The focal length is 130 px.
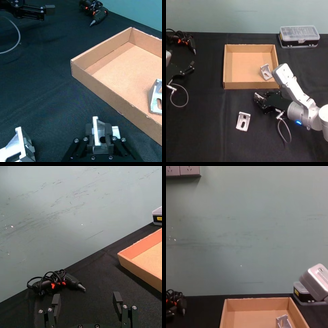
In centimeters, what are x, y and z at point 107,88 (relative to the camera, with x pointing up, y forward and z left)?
(-1.1, 19.7, -4.0)

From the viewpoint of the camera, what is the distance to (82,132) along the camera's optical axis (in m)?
0.192

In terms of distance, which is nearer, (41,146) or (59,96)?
(41,146)

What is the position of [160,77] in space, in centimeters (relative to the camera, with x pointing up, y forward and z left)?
(0.8, 26.4, -16.4)

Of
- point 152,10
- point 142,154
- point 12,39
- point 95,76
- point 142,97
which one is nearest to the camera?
point 142,154

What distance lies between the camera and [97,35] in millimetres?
376

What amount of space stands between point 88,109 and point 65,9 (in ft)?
1.413

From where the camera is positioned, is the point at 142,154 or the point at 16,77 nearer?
the point at 142,154

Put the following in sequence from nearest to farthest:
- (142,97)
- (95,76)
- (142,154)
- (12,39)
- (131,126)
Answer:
(142,154) < (131,126) < (142,97) < (95,76) < (12,39)

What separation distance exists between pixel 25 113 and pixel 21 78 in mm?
81

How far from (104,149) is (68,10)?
493mm

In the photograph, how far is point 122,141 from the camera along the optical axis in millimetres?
129

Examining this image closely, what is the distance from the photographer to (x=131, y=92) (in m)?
0.238

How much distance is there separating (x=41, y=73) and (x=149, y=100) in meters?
0.210

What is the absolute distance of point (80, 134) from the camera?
0.190 m

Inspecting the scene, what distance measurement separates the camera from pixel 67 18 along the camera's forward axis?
0.448 metres

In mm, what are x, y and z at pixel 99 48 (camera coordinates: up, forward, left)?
(67, 277, -39)

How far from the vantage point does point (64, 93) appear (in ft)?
0.784

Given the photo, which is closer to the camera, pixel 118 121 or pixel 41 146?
pixel 41 146

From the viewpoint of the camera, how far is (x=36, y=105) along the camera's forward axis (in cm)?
22.3

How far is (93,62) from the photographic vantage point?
28.8 centimetres

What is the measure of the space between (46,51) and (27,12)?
0.096m

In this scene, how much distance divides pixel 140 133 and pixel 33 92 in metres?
0.189
